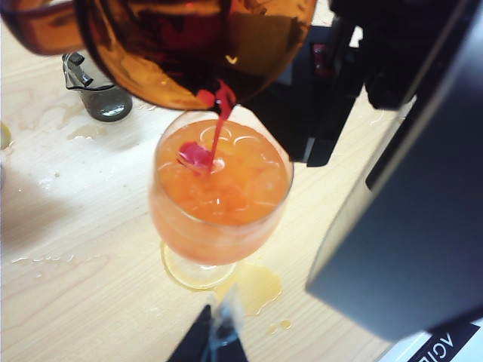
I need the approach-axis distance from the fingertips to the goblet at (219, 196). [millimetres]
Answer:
74
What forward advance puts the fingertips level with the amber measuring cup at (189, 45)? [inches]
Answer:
2
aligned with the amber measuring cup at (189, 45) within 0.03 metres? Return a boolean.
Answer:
False
